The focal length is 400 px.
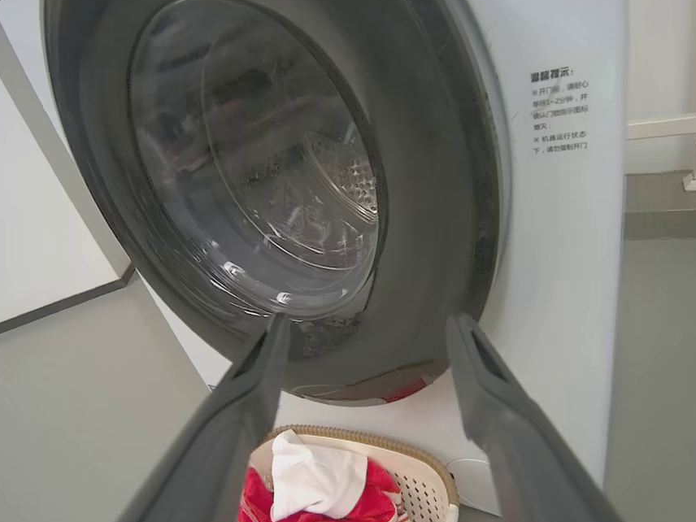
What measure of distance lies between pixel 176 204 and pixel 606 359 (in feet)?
1.528

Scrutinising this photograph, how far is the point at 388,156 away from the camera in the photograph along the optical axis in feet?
0.871

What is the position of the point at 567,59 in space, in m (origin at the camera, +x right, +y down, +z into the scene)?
(0.121, -0.111, 0.224)

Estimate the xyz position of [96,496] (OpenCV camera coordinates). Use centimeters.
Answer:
(-48.4, 45.1, 72.5)

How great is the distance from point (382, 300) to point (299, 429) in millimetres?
304

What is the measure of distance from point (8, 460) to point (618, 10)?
4.384 feet

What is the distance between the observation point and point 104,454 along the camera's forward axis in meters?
0.829

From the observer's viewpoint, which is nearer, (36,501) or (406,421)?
(406,421)

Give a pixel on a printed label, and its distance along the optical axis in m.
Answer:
(558, 110), 0.237 m

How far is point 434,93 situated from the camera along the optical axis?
0.746 ft

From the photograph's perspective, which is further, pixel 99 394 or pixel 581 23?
pixel 99 394

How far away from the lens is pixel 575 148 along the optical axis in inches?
9.50

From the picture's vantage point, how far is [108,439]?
0.869 meters

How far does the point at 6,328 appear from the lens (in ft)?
5.747

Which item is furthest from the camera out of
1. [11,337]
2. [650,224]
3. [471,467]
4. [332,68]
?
[11,337]

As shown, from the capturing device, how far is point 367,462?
0.487 m

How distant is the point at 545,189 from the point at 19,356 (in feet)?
6.106

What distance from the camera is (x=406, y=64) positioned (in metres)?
0.229
